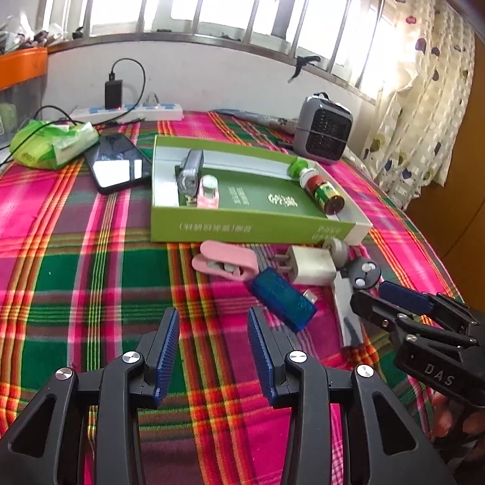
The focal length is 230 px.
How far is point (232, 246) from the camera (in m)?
0.171
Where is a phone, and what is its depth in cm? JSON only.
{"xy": [117, 166], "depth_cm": 24.8}
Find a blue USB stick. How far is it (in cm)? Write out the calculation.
Position in the image: (283, 299)
Opposite edges: (269, 312), (292, 286)
Size in pixels = √((292 - 269)² + (312 - 286)²) = 35 px
Actual size ≈ 2.6 cm
Distance = focal length × actual size / size in pixels = 230 × 2.6 / 35 = 17.1 cm
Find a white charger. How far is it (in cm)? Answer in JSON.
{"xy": [309, 265], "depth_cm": 17.5}
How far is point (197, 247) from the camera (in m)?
0.193
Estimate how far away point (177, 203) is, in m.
0.212
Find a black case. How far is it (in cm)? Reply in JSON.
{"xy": [191, 174], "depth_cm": 20.7}
